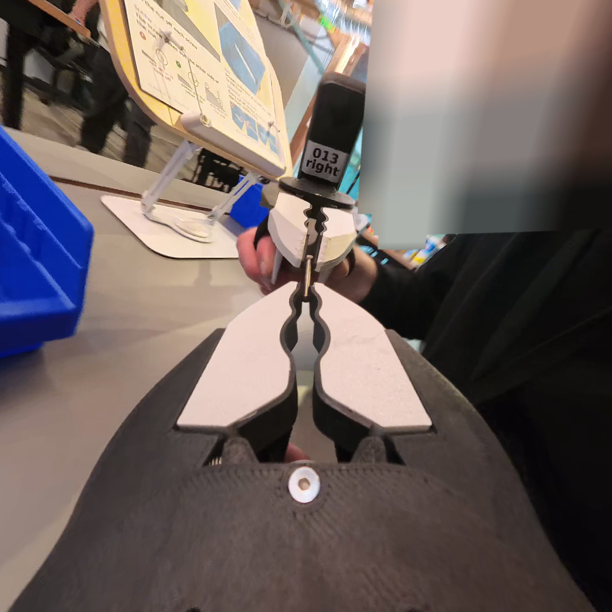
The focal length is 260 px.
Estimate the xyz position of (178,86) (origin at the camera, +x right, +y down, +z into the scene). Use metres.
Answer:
(-0.148, -0.255, 0.299)

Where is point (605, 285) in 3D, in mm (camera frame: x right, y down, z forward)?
(194, -14, 166)

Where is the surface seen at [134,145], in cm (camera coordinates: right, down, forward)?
(-154.2, -143.6, 230.2)

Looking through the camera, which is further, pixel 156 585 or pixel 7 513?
pixel 7 513

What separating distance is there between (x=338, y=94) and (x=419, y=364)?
8.66 inches

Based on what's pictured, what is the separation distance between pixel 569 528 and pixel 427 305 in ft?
0.901

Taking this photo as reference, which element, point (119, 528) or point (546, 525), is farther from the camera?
point (546, 525)

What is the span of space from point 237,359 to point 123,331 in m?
0.207

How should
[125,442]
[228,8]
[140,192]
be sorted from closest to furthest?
[125,442], [228,8], [140,192]

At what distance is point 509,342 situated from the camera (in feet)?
0.664

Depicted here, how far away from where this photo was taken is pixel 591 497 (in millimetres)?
137

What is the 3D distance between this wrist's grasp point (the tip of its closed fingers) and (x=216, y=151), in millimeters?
315

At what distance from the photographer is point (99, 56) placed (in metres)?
2.302

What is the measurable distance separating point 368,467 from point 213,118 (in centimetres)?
42.9

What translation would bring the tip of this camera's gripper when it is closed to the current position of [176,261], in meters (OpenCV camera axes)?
(-0.185, -0.054, 0.225)

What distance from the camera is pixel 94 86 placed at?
225.7 centimetres

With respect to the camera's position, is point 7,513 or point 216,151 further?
point 216,151

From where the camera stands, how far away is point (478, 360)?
229 mm

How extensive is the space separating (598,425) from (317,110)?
28.4cm

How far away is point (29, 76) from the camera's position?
295.2cm

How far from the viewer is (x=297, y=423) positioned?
25.1 centimetres

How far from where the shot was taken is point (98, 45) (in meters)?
2.541

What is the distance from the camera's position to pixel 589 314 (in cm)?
16.8

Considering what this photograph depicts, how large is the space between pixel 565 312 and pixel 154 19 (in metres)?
0.475

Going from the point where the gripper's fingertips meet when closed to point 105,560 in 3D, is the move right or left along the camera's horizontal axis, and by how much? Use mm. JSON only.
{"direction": "left", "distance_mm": 31}

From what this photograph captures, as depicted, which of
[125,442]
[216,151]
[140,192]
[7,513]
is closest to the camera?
[125,442]

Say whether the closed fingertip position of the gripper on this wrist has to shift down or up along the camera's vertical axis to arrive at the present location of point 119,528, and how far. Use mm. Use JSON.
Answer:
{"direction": "down", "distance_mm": 48}
